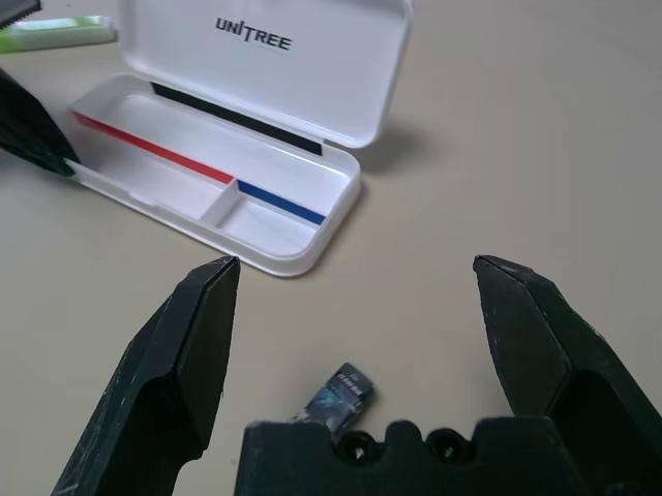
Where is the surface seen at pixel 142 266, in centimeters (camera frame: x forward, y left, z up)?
(21.2, 9.4, -0.9)

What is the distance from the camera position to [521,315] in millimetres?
93

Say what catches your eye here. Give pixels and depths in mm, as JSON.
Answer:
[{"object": "tiny grey-black block", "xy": [339, 395], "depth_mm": 175}]

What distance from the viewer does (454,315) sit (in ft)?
0.667

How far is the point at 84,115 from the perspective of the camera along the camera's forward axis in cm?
27.8

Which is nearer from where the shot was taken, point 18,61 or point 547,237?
point 547,237

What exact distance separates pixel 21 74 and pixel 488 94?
371mm

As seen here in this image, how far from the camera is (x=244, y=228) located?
233 mm

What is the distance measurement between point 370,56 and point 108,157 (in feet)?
0.588

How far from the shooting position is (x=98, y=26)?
14.06 inches

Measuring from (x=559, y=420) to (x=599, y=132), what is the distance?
11.35 inches

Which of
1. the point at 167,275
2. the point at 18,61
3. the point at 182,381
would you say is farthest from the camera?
the point at 18,61

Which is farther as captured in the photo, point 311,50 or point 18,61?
point 18,61

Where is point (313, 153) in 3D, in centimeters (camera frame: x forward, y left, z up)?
(26.8, 0.6, 6.3)

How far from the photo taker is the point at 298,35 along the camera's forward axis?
0.825 feet

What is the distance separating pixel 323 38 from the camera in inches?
9.69

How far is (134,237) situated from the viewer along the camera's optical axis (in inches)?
8.77

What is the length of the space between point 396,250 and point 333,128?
94 millimetres
